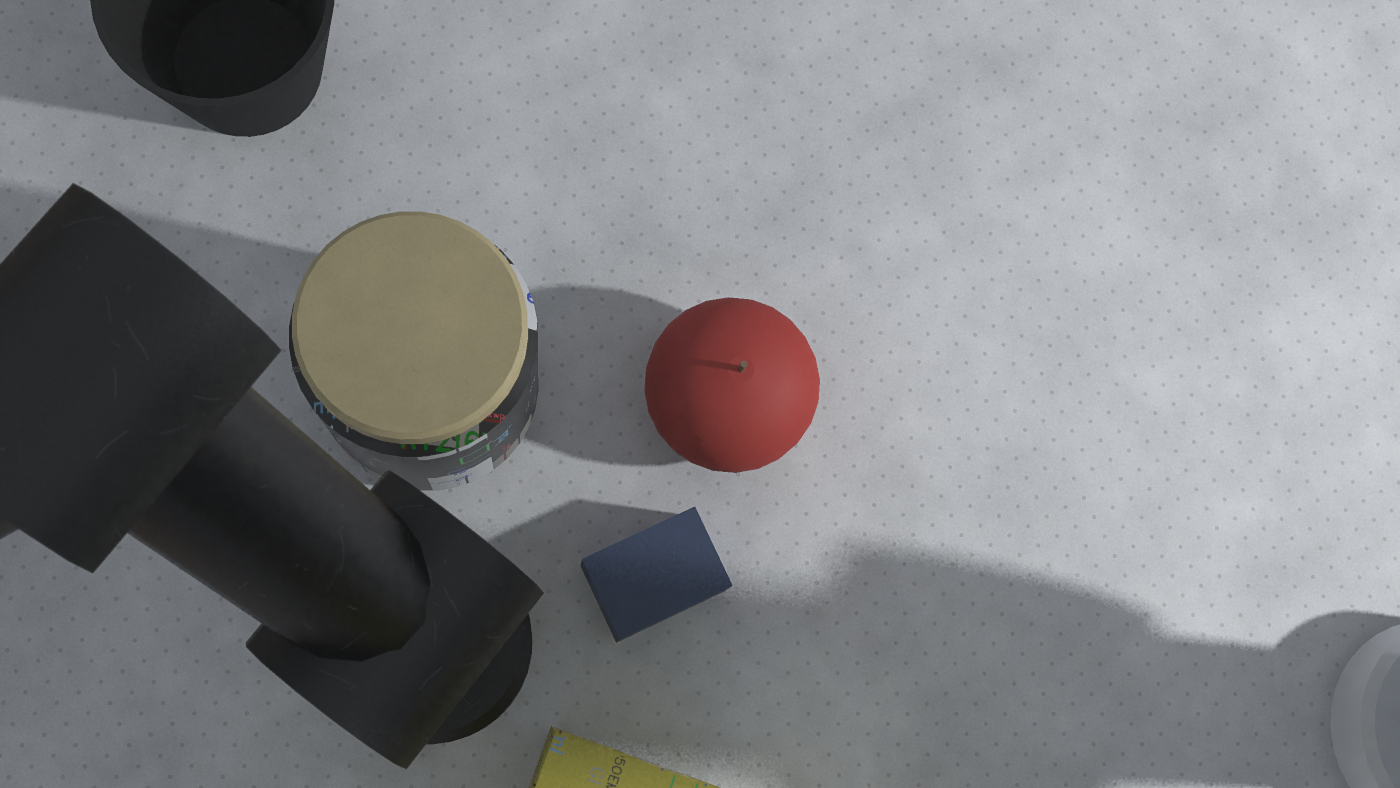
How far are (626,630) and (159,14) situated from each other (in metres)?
0.311

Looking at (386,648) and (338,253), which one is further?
(338,253)

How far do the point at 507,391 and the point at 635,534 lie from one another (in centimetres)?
10.3

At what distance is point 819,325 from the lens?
29.09 inches

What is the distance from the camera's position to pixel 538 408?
2.369 feet

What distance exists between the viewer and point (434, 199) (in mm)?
734

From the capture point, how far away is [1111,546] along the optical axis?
0.733m

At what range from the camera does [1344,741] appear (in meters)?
0.711

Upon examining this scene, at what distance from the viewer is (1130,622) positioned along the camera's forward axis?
0.728 m

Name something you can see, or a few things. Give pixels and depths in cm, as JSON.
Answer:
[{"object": "jar", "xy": [417, 348], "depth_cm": 60.2}]

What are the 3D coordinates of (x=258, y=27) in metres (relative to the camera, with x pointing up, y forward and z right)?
(0.153, 0.737, -0.184)

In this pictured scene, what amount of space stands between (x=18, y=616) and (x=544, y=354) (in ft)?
0.755

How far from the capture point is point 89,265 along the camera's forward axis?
0.369 meters

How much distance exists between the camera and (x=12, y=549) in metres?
0.694

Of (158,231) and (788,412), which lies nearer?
(788,412)

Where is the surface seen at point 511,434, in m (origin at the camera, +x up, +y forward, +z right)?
(-0.015, 0.669, -0.072)

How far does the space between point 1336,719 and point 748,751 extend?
0.241 meters

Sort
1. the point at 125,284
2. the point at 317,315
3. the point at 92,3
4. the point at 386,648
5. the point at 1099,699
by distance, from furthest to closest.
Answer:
the point at 1099,699, the point at 92,3, the point at 317,315, the point at 386,648, the point at 125,284
